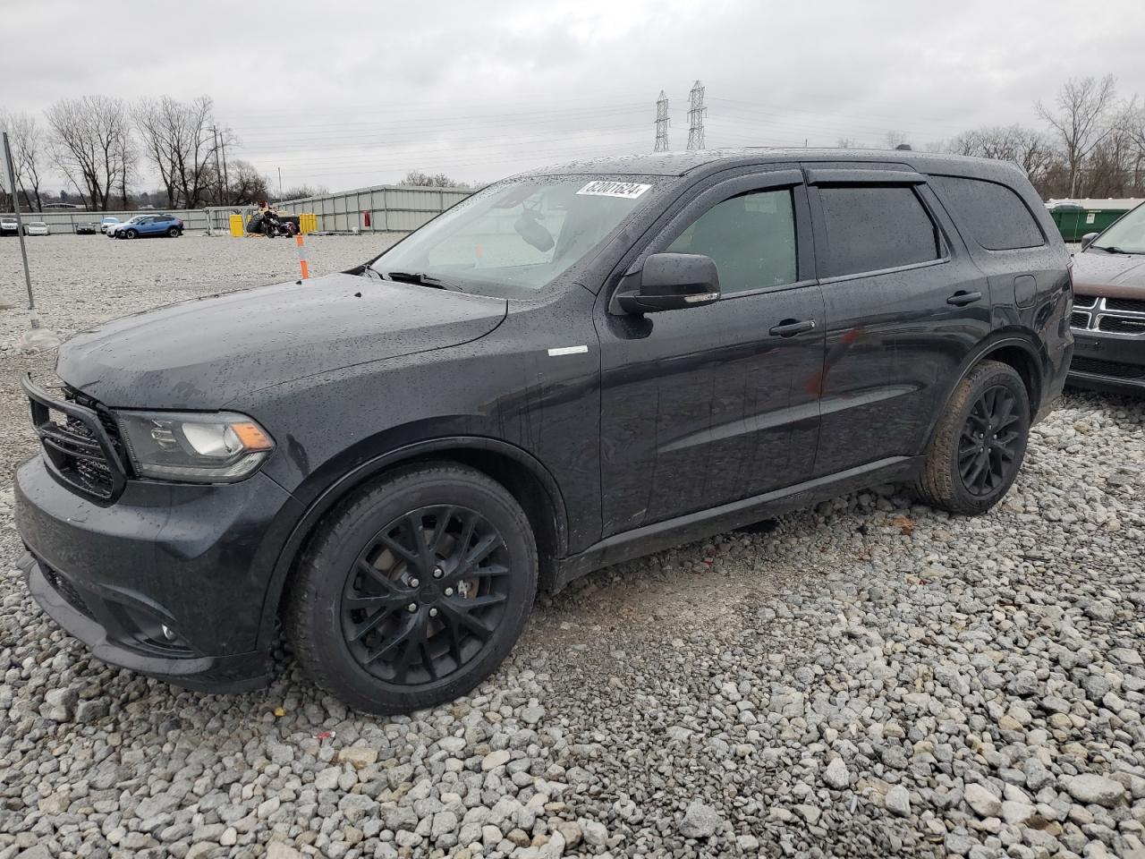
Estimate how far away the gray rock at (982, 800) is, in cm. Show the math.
Opposite edges: (964, 789), (1001, 815)
True size ≈ 13.1 cm
Size in the image = √((1001 - 964)² + (815 - 789)²) = 45 px
Focal length ≈ 850 px
Depth = focal length · true size / size in the image = 850 · 13.1 / 45 = 247.4 cm
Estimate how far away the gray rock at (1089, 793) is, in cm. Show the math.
Opposite edges: (1061, 783), (1124, 795)
True size ≈ 18.8 cm
Size in the image = √((1124 - 1061)² + (795 - 783)²) = 64 px
Depth = focal length · true size / size in the image = 850 · 18.8 / 64 = 249.7 cm
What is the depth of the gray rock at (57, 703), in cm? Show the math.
Opposite edges: (41, 706), (76, 706)
True size ≈ 11.8 cm
Size in the image = 76 - 41 = 35 px
Depth = focal length · true size / size in the image = 850 · 11.8 / 35 = 286.6 cm
